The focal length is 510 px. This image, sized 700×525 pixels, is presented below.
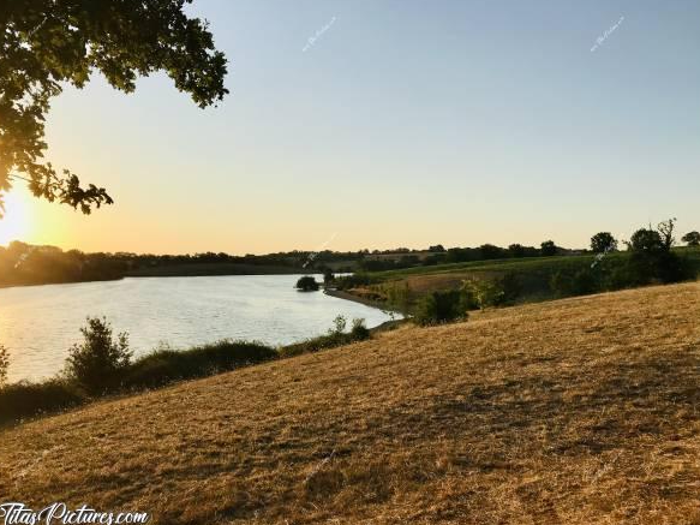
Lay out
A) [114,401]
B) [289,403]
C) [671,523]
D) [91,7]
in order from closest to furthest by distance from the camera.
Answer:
[671,523]
[91,7]
[289,403]
[114,401]

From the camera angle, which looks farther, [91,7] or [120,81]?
[120,81]

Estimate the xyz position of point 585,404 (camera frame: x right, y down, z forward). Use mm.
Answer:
(5875, 3539, 12917)

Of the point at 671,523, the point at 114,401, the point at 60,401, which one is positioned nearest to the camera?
the point at 671,523

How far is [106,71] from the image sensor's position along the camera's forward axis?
11.8 m

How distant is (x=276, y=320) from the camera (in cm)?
7306

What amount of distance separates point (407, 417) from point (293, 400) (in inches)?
195

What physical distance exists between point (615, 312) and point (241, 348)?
28.3 m

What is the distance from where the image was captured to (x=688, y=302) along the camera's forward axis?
81.7 feet

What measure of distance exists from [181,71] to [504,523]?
11.1 meters

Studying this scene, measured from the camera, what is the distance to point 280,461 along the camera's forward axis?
1140 centimetres

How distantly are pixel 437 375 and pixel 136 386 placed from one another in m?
24.7

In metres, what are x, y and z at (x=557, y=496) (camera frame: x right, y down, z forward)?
(3.41, 3.84, 8.49)

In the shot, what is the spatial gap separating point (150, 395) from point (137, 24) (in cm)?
1785

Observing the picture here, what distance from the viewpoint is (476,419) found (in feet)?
42.1

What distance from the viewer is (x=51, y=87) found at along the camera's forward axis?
1019cm

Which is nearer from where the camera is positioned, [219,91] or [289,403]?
[219,91]

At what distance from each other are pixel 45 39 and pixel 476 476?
11.5 m

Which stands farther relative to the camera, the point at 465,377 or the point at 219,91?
the point at 465,377

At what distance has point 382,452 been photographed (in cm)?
1137

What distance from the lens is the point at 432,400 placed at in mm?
14677

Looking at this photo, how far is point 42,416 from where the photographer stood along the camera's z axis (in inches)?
1112

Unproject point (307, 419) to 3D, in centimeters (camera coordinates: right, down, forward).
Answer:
(-117, 437, 1431)
